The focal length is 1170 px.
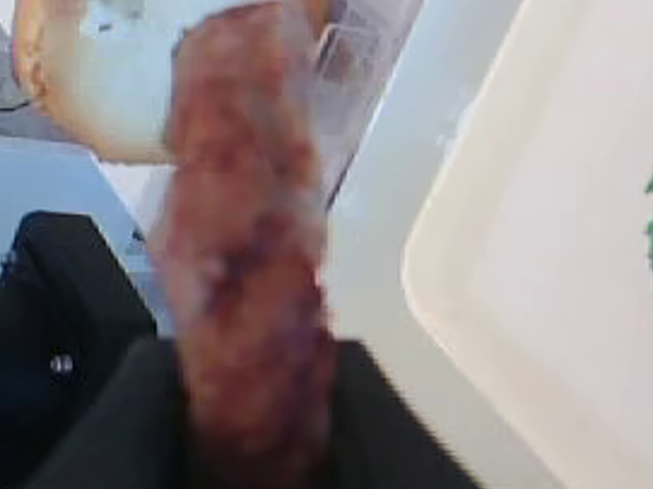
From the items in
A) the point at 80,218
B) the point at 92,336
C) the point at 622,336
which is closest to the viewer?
the point at 622,336

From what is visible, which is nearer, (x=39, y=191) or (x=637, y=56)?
(x=637, y=56)

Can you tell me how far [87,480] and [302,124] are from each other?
0.04 meters

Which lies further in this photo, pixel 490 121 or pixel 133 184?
pixel 133 184

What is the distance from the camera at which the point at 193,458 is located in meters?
0.10

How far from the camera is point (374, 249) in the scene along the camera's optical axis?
0.33 metres

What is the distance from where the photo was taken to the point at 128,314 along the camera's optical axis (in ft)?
1.54

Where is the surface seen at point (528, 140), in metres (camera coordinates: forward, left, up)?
(0.303, -0.051, 0.027)

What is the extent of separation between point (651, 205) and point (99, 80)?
15.1 centimetres

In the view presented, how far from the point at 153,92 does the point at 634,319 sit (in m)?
0.15

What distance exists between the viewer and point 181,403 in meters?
0.10

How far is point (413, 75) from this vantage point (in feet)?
1.01

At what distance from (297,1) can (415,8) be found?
0.05 meters

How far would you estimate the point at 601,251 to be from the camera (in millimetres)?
283

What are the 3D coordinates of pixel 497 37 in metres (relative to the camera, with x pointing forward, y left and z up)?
(0.309, -0.045, 0.054)

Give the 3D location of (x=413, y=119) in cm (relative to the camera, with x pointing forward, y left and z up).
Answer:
(31.5, -2.3, 3.4)

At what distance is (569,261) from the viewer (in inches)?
11.40

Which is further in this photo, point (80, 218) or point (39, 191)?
point (39, 191)

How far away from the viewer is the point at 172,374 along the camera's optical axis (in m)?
0.11

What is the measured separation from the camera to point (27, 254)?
0.51 metres

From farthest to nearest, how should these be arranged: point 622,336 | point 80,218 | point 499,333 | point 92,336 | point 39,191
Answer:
point 39,191 → point 80,218 → point 92,336 → point 499,333 → point 622,336

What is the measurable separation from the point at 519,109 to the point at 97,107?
11.7 centimetres
